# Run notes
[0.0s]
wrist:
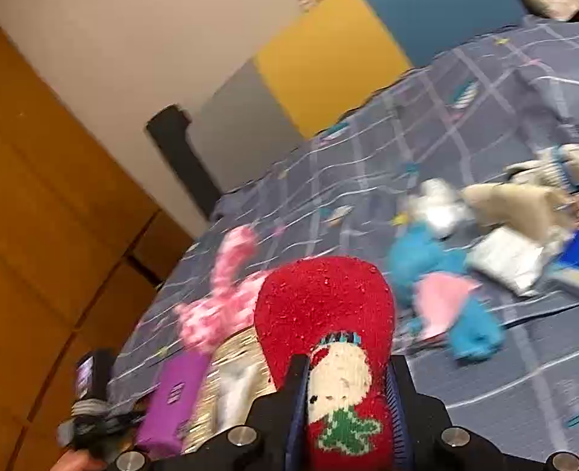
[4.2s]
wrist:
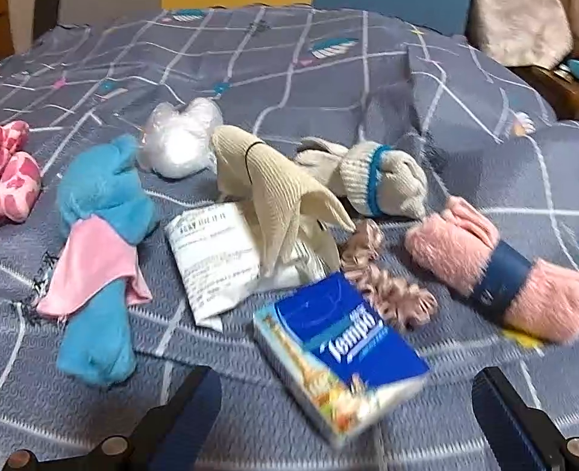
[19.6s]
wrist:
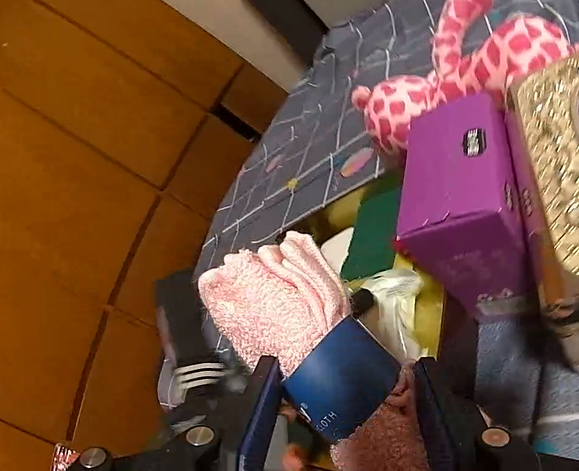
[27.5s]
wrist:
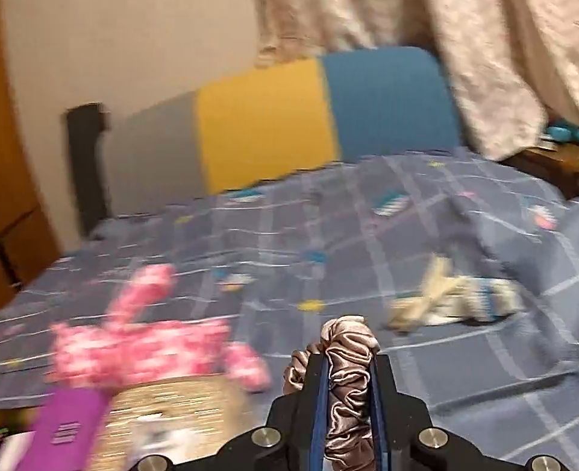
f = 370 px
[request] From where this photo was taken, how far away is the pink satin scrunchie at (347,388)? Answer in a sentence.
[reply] By my estimate, the pink satin scrunchie at (347,388) is 11cm from the camera.
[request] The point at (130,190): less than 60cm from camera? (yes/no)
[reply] No.
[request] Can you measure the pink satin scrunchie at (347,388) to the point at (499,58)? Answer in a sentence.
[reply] The pink satin scrunchie at (347,388) and the point at (499,58) are 119cm apart.
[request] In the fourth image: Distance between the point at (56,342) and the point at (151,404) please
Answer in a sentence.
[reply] A straight line from the point at (56,342) to the point at (151,404) would be 23cm long.
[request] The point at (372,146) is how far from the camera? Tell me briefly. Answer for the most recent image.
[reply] The point at (372,146) appears at a camera distance of 100cm.
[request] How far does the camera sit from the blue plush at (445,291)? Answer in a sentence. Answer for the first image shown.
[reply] From where the picture was taken, the blue plush at (445,291) is about 29cm away.
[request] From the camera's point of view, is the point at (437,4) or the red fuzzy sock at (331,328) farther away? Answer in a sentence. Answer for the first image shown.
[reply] Out of the red fuzzy sock at (331,328) and the point at (437,4), the one further from the camera is the point at (437,4).
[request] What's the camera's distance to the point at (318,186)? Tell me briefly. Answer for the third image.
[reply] The camera is separated from the point at (318,186) by 59cm.
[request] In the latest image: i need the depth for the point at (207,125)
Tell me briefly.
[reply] The point at (207,125) appears at a camera distance of 104cm.
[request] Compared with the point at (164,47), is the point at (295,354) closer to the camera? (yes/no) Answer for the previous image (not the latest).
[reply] Yes.
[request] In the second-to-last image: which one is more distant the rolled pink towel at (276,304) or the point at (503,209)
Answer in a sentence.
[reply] Between the rolled pink towel at (276,304) and the point at (503,209), the object deeper in the scene is the point at (503,209).
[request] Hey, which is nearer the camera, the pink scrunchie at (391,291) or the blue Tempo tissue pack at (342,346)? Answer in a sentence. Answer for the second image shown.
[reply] Of the blue Tempo tissue pack at (342,346) and the pink scrunchie at (391,291), the one nearer the lens is the blue Tempo tissue pack.
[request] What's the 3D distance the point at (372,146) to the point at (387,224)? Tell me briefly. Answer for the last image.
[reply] Straight-line distance, the point at (372,146) to the point at (387,224): 42cm.
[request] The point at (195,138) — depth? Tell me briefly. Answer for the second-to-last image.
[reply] From the lens, the point at (195,138) is about 123cm away.
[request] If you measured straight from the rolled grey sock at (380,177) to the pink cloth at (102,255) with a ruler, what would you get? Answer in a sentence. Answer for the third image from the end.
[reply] A string stretched from the rolled grey sock at (380,177) to the pink cloth at (102,255) would measure 18cm.
